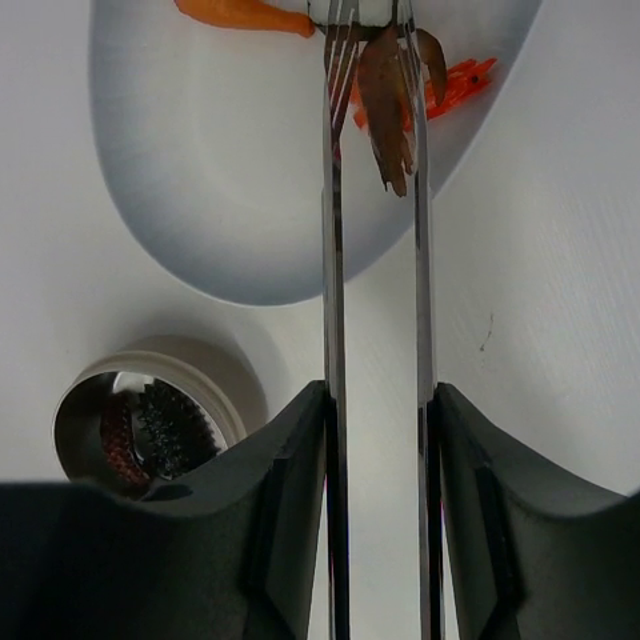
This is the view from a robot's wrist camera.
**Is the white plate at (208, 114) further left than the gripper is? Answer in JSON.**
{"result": true}

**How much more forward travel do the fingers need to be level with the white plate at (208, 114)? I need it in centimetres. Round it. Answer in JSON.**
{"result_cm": 19}

